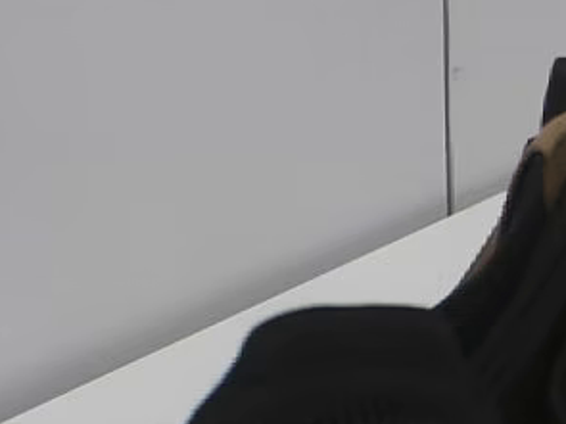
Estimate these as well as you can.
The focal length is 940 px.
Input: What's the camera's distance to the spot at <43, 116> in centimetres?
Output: 44.1 cm
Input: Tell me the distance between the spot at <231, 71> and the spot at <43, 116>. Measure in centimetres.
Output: 10.3 cm
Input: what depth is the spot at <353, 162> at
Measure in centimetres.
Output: 56.4 cm
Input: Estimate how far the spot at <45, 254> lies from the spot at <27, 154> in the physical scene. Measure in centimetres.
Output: 5.6 cm
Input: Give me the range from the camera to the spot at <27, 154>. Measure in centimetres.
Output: 44.4 cm
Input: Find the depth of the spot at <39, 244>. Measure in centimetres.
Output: 46.7 cm
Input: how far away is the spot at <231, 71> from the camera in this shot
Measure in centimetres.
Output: 49.1 cm
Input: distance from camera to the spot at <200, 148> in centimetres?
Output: 49.9 cm
